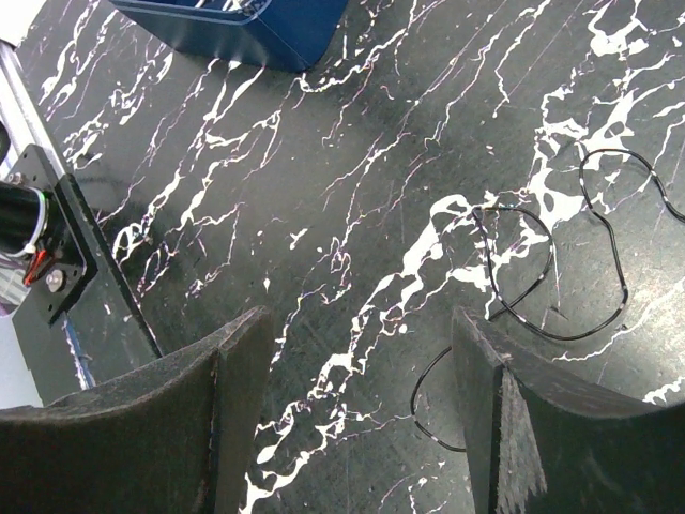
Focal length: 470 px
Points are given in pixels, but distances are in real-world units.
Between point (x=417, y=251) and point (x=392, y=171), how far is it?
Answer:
Straight line: 5.0 cm.
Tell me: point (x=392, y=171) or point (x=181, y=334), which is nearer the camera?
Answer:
Looks like point (x=392, y=171).
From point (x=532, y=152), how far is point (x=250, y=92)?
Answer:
21.0 cm
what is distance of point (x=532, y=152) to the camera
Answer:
About 22.0 cm from the camera.
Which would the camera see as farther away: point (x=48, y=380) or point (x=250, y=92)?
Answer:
Point (x=48, y=380) is further away.
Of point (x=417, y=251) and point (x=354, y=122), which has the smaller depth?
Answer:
The closer one is point (x=417, y=251).
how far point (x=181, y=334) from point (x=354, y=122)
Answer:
My estimate is 18.4 cm.
